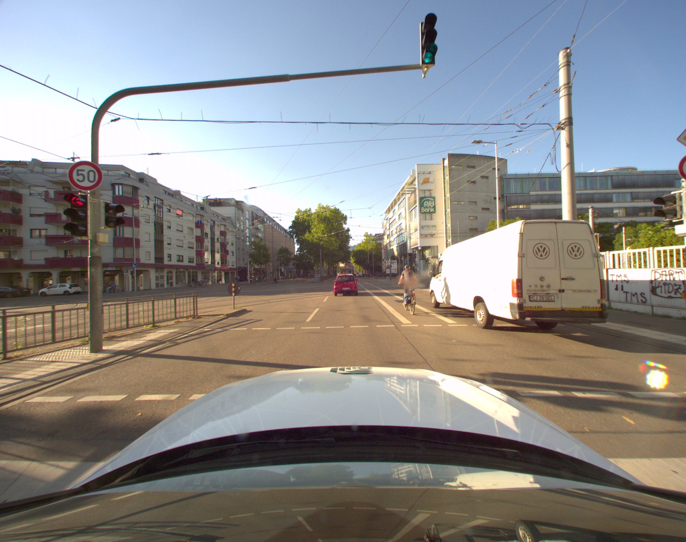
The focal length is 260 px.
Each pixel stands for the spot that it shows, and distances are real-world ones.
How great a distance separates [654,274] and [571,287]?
4838 mm

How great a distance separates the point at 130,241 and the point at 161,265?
6309 mm

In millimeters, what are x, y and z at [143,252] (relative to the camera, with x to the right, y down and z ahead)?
(-30129, -2465, 37897)

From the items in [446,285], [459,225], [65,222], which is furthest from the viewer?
[459,225]

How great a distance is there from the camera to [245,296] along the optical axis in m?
19.8

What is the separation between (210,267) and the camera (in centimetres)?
5062

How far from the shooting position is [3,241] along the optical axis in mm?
31336

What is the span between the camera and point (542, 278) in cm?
524

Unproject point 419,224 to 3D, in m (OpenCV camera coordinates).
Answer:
(16.05, -9.94, 57.42)

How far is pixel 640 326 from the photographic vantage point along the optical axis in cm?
634

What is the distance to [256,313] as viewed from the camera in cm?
961

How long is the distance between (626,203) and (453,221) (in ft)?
125

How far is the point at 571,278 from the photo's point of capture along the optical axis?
17.2ft

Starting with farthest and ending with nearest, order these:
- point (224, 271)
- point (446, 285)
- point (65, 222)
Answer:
point (224, 271) > point (65, 222) > point (446, 285)

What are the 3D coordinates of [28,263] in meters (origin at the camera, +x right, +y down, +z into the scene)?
(-41.20, -0.75, 33.15)

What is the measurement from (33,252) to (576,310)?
53478 millimetres

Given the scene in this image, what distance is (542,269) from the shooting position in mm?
5251

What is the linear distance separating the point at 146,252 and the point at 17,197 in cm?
1457

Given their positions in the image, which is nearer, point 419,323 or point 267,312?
point 419,323

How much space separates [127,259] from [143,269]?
11.9 ft

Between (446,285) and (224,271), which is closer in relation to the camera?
(446,285)

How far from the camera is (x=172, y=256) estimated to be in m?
44.2

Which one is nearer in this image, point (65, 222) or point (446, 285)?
point (446, 285)
